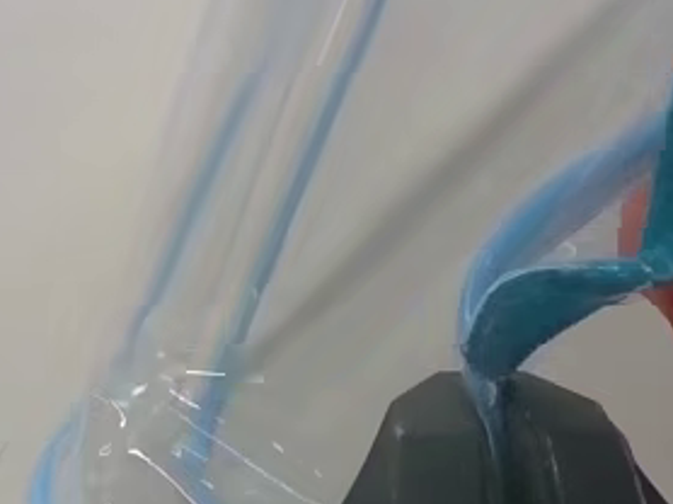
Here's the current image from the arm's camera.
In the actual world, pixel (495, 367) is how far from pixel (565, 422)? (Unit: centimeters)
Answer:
around 1 cm
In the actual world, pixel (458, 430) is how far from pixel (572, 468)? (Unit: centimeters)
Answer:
around 1 cm
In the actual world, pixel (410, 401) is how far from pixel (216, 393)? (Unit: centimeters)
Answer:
around 10 cm
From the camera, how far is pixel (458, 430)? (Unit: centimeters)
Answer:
around 8 cm
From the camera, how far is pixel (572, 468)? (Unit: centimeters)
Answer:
around 7 cm
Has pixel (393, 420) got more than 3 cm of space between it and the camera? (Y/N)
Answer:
Y
